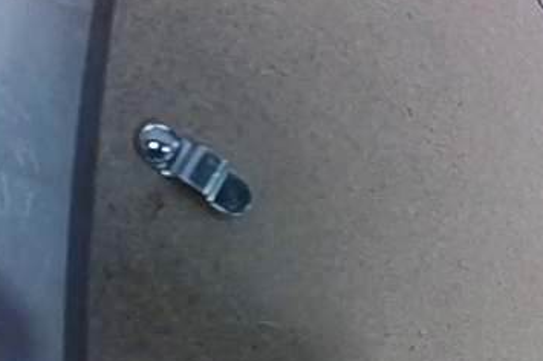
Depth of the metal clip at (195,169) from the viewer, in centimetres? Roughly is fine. 10 centimetres
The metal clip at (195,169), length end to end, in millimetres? 27 millimetres
